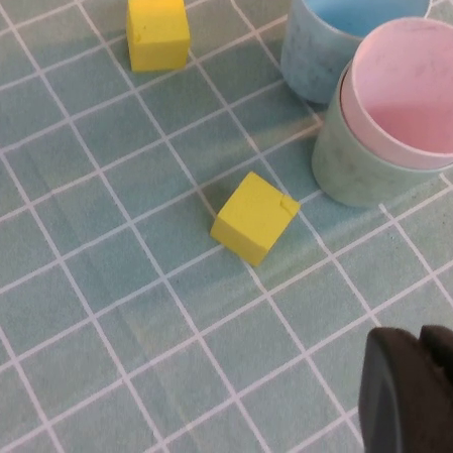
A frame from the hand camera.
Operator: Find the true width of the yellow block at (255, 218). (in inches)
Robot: 1.4 inches
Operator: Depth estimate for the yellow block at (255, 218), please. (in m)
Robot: 0.340 meters
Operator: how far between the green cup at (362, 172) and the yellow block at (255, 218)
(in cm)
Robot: 6.2 centimeters
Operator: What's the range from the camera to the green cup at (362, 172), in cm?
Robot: 32.5 centimeters
